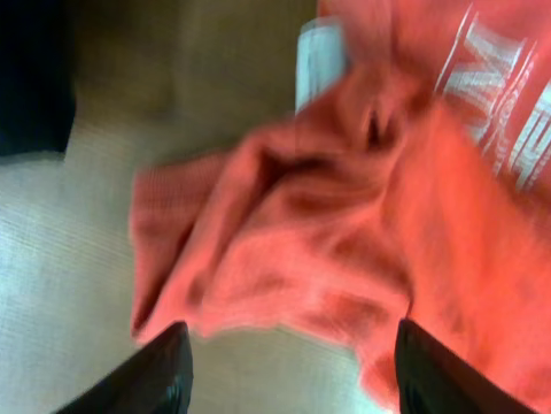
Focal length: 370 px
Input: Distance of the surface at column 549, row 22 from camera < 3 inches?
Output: No.
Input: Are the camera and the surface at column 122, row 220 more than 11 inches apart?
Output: No.
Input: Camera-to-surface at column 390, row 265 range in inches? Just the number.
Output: 6.3
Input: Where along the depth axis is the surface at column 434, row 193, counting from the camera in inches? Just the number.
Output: 6.2
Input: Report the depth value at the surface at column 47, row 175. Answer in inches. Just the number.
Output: 6.7
